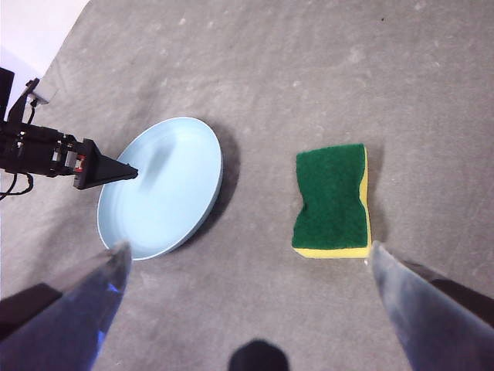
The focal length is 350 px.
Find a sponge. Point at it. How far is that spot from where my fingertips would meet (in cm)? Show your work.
Where the fingertips would meet: pixel (252, 251), depth: about 13.4 cm
Sponge: pixel (332, 228), depth: about 30.3 cm
Forward = object depth - fingertip depth = 30.3 - 13.4 = 16.9 cm
Right of the fingertips: about 6.9 cm
Down from the fingertips: about 1.2 cm
Total distance = sqrt(forward^2 + right^2 + down^2) = sqrt(16.9^2 + 6.9^2 + 1.2^2) = 18.3 cm
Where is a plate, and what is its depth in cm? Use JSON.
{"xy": [153, 210], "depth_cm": 46.1}
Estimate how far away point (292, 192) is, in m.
0.376
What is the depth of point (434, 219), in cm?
29.6
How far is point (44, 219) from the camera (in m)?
0.585
